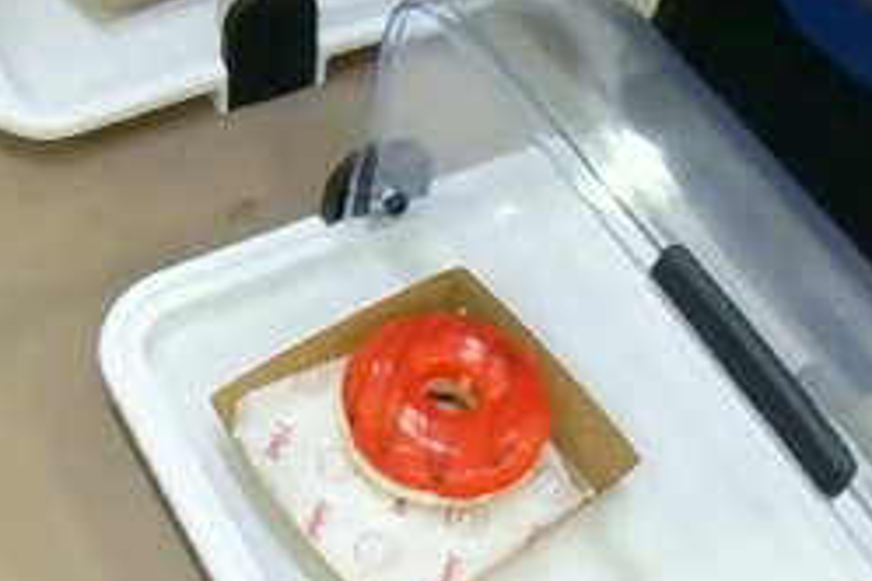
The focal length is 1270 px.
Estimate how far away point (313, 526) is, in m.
0.529
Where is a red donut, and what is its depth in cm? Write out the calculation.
Pixel: (450, 414)
Edge pixels: (344, 407), (548, 407)
Size in the image = 548 - 344 = 204 px
Real size ~ 8.8 cm
Distance from the camera = focal length * real size / size in the image = 1270 * 8.8 / 204 = 54.8 cm
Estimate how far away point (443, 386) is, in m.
0.548
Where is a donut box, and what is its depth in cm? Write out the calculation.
Pixel: (404, 554)
Edge pixels: (292, 527), (543, 349)
Size in the image = sqrt((543 - 292)**2 + (527 - 349)**2) = 308 px
Real size ~ 13.7 cm
Distance from the camera = focal length * real size / size in the image = 1270 * 13.7 / 308 = 56.5 cm
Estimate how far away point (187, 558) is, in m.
0.522
